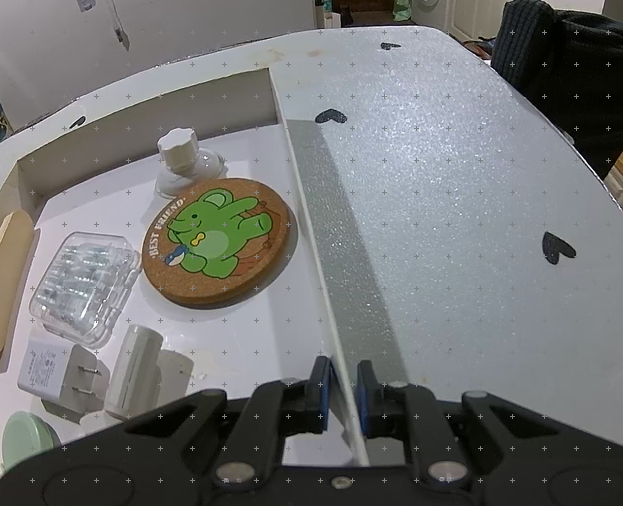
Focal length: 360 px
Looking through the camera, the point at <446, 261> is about 0.201 m away.
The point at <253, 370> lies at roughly 0.173 m from the camera.
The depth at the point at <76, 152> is 0.285 m.
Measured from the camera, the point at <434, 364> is 0.164 m away.
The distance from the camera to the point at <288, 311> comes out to 0.191 m.
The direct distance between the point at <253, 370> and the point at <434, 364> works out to 0.091 m.
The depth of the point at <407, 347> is 0.172 m.
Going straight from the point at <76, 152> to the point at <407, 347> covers 0.331 m.
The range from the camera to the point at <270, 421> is 0.070 m.
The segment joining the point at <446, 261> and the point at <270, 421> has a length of 0.161 m.
